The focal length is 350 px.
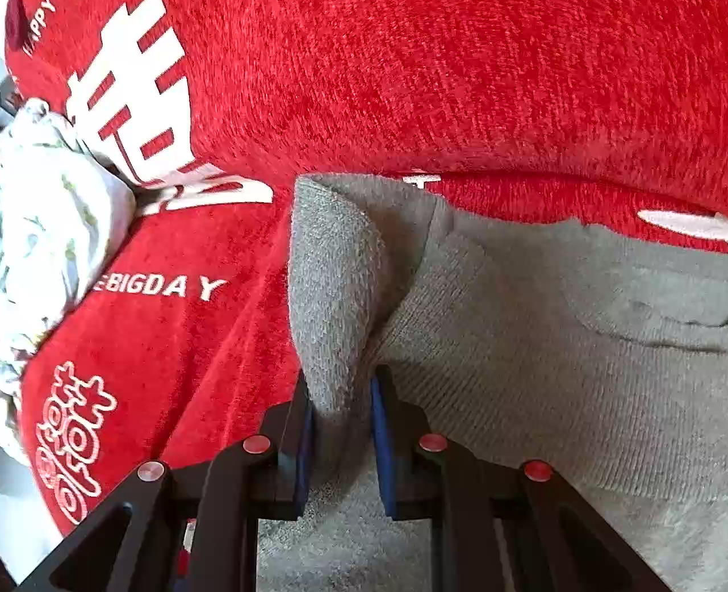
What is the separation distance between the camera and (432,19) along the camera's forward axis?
120 mm

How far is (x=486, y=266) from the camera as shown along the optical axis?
15.3cm

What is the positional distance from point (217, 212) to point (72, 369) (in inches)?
10.34

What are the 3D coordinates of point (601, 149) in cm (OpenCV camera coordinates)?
(12.3, -7.3, 13.7)

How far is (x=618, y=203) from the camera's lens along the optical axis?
172 mm

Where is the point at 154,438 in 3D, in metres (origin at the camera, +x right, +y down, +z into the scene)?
(-0.172, 0.120, 0.235)

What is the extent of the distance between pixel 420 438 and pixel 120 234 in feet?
1.542

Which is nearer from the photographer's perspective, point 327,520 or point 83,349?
point 327,520

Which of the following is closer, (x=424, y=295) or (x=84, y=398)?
(x=424, y=295)

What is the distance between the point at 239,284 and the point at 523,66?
0.277 metres

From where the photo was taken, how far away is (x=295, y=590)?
3.54 inches

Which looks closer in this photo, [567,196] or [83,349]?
[567,196]

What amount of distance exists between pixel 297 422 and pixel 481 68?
0.161 meters

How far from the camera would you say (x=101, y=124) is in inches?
12.72

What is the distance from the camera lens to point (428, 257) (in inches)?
5.80

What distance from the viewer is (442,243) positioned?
0.502 feet

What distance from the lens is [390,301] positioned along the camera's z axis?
13.4 cm

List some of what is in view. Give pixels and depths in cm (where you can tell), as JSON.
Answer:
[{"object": "crumpled white patterned garment", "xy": [33, 254]}, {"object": "grey garment", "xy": [578, 357], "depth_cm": 13.4}, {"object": "red cloth", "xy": [464, 44], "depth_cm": 12.4}]
